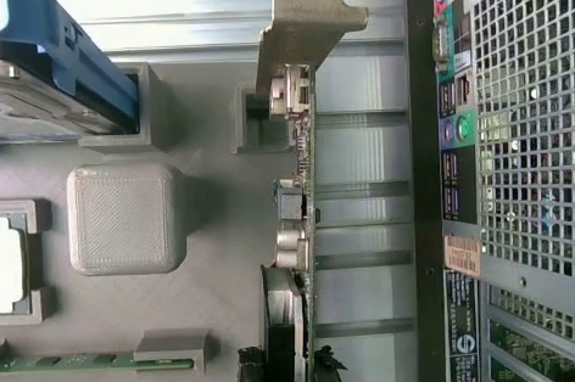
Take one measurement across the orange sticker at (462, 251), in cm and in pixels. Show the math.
True span ≈ 1.7 cm
Edge pixels: (462, 237), (462, 271)
Apparent span = 271 − 237 = 34 px
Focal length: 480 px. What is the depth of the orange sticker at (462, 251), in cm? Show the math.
Distance from the camera = focal length × true span / apparent span = 480 × 1.7 / 34 = 24.0 cm
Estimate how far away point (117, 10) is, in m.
0.27
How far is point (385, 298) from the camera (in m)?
0.28
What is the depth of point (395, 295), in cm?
28.0
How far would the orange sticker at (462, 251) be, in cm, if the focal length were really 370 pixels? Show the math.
Distance from the camera = focal length × true span / apparent span = 370 × 1.7 / 34 = 18.5 cm
